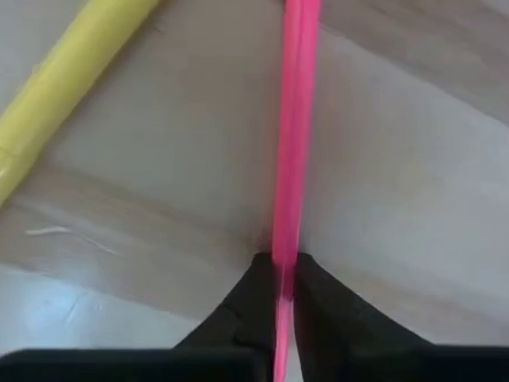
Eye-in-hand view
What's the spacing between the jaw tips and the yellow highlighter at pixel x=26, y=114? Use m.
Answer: Estimated at 0.075 m.
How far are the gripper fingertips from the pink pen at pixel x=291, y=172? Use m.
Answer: Approximately 0.032 m.
